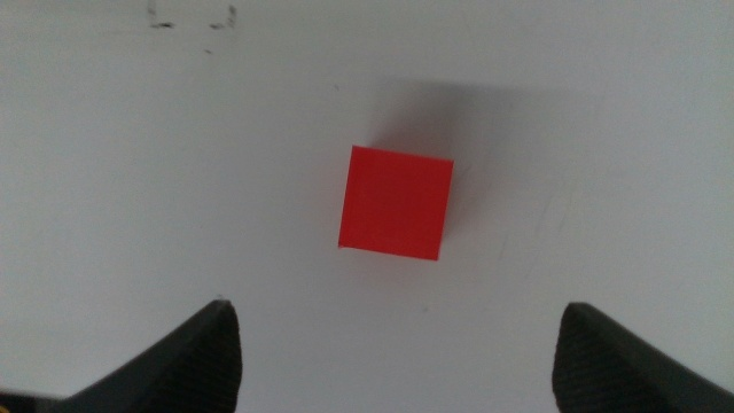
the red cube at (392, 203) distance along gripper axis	14 cm
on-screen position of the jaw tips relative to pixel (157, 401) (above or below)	above
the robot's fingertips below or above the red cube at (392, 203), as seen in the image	below
